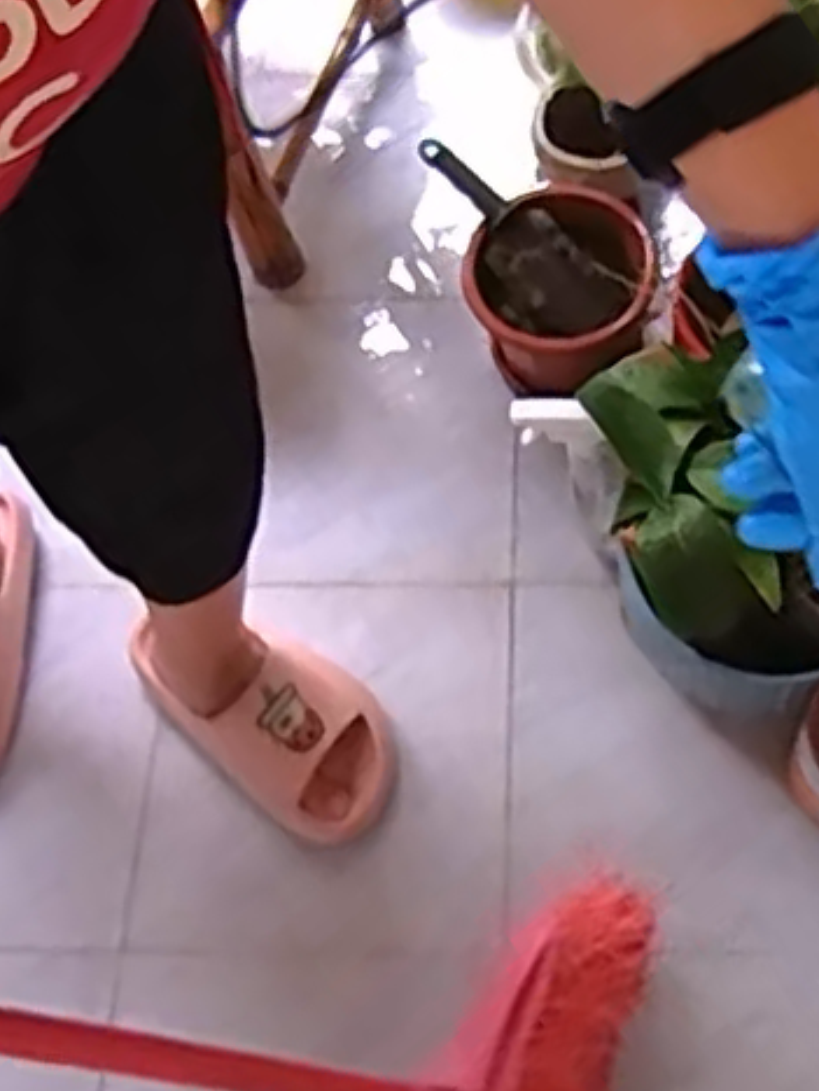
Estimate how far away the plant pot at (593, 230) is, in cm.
122.1
